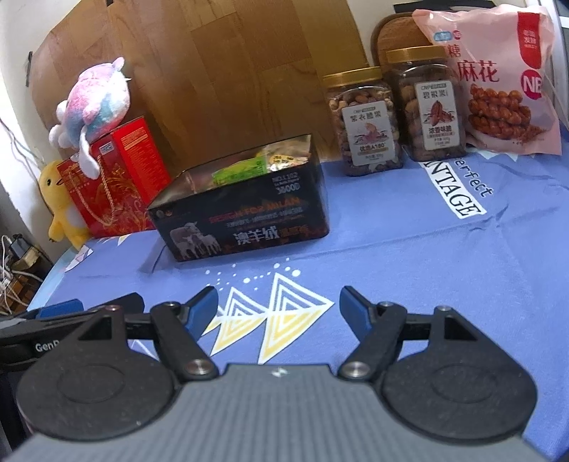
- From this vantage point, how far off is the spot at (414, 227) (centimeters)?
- 24.3 centimeters
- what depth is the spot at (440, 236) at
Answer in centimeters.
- 21.6 centimeters
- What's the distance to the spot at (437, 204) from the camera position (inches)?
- 10.2 inches
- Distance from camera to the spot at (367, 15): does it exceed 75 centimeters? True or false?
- false
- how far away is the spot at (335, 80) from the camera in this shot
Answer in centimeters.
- 32.6 centimeters
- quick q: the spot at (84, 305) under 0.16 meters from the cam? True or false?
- false
